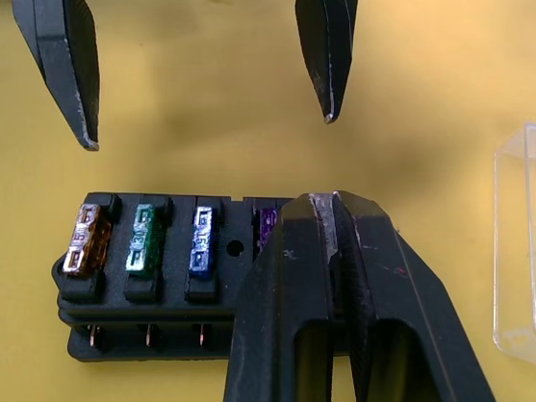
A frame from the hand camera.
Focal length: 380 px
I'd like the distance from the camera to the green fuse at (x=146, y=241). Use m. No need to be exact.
It's 0.11 metres away.
